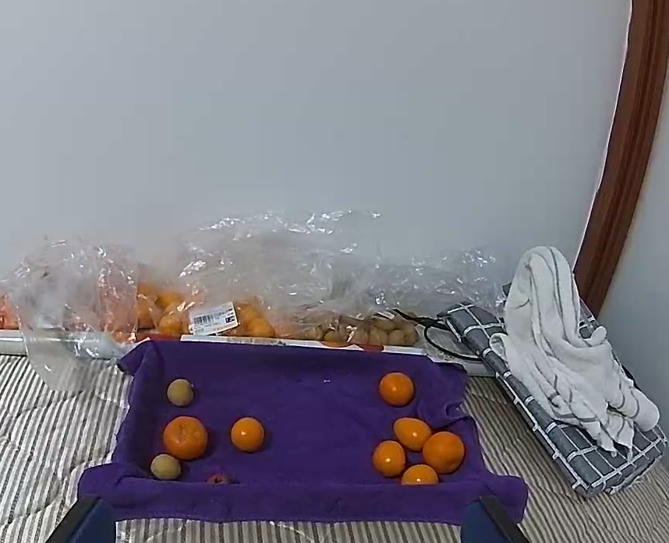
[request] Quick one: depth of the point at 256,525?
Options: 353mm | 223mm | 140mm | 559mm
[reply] 353mm
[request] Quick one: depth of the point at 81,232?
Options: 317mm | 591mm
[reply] 591mm
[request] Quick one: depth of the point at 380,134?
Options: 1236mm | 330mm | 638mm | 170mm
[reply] 638mm
